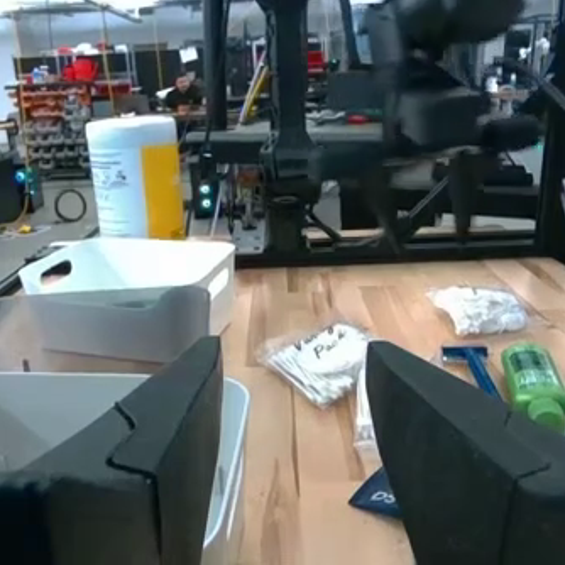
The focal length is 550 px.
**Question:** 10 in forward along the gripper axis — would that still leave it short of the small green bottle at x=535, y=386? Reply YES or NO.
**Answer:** NO.

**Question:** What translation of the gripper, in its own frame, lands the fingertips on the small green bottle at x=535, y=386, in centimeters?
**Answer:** 18.3 right, 14.5 down, 21.9 forward

